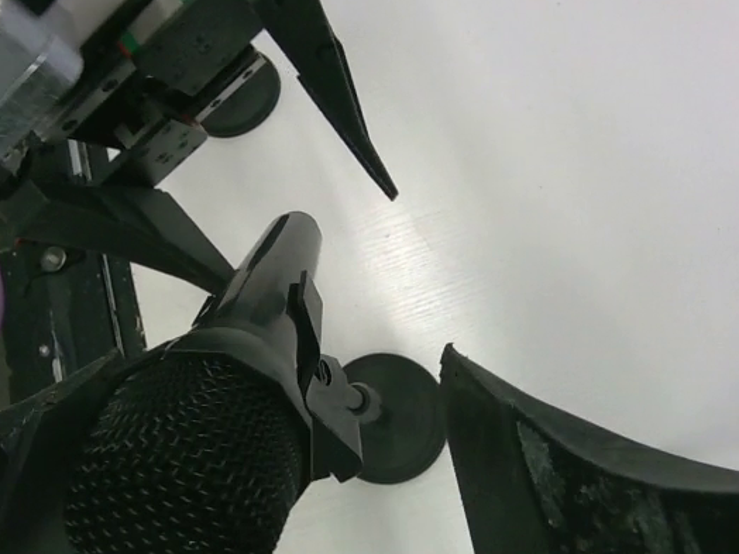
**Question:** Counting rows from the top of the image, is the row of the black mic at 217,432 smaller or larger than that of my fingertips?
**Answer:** The row number is larger for the black mic at 217,432.

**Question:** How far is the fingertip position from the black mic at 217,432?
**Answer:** 4.8 centimetres, roughly.

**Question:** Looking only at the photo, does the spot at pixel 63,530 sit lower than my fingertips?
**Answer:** Yes.

